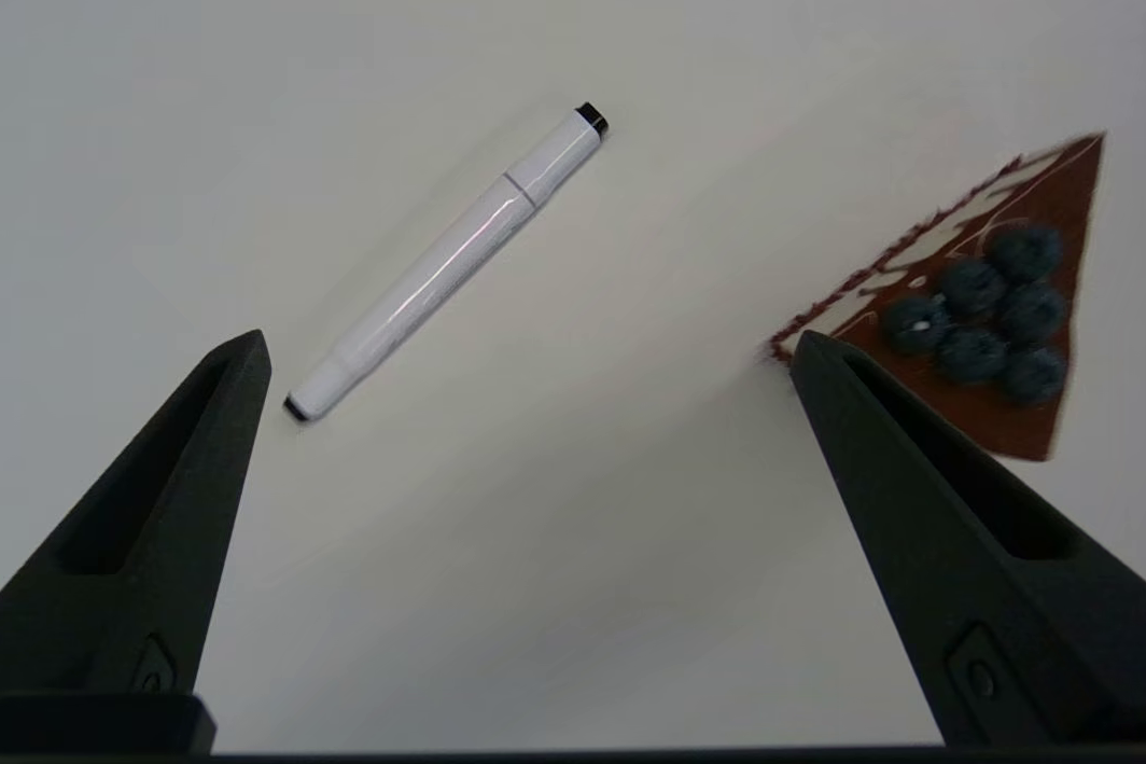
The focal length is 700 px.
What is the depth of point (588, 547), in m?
0.256
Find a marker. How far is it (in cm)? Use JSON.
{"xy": [517, 194], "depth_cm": 24.5}
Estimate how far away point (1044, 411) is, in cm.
19.0
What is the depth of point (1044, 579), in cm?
7.1
